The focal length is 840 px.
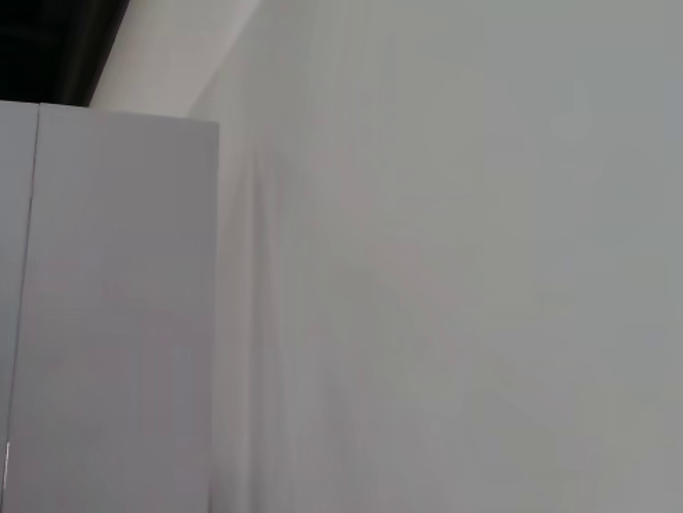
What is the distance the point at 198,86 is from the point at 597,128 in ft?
5.307

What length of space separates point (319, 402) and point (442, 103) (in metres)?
0.514

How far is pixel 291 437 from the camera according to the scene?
4.541 ft

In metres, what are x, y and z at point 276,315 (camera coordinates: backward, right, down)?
(-1.510, -0.118, 0.106)

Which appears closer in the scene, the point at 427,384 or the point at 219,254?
the point at 427,384

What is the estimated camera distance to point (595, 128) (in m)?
0.782

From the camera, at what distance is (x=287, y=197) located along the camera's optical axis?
1.519m

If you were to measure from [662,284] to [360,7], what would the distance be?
0.766 meters

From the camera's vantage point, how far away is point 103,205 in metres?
1.711

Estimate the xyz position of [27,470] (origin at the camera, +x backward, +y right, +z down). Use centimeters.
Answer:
(-154.8, -57.8, 39.3)

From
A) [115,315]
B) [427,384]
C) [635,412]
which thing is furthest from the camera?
[115,315]

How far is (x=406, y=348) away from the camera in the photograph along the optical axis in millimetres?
1062

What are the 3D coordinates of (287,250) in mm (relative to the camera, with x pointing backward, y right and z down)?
(-1491, -96, -11)

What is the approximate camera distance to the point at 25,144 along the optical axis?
5.638ft

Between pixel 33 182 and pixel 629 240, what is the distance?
51.65 inches

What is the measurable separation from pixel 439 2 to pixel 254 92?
0.770 metres

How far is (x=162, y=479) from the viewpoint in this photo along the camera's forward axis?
1594 millimetres

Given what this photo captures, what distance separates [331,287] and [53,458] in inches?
26.41

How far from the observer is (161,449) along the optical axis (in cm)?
160.8

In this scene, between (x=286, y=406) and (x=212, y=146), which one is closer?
(x=286, y=406)

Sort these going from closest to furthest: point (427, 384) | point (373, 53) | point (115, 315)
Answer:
point (427, 384) < point (373, 53) < point (115, 315)

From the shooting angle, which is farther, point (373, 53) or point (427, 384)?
point (373, 53)

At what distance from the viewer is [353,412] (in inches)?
46.56
